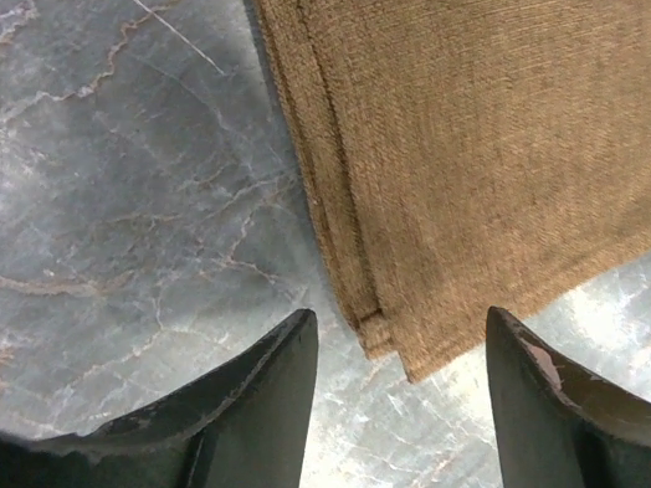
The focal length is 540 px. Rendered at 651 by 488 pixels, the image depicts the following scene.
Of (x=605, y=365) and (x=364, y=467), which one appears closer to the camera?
(x=364, y=467)

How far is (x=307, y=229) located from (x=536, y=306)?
87mm

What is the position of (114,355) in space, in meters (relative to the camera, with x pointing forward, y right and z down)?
(0.150, -0.054, 0.029)

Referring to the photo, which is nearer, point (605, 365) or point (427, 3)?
point (427, 3)

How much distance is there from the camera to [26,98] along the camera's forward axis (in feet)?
0.391

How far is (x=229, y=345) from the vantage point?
0.520 feet

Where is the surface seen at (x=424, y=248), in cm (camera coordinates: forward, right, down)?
(15.9, 3.0, 0.2)

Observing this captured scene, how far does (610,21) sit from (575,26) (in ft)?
0.041

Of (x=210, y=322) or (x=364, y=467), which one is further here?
(x=364, y=467)

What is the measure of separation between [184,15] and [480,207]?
9.4 centimetres

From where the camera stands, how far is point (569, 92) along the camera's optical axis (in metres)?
0.153

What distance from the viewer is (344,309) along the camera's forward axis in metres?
0.161

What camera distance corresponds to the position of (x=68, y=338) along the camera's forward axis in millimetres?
144

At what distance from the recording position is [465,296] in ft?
0.557

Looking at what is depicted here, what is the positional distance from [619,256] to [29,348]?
0.607 feet

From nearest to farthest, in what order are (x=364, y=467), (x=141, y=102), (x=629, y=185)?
(x=141, y=102), (x=629, y=185), (x=364, y=467)

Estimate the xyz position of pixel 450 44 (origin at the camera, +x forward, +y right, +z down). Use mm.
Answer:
(137, 32, -52)

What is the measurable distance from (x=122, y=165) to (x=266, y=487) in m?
0.078

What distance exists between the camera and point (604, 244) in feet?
0.588

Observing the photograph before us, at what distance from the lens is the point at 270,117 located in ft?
0.441

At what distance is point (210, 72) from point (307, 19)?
25 millimetres

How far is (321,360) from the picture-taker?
17.1 cm

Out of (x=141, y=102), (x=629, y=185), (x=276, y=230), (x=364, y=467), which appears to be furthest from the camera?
(x=364, y=467)
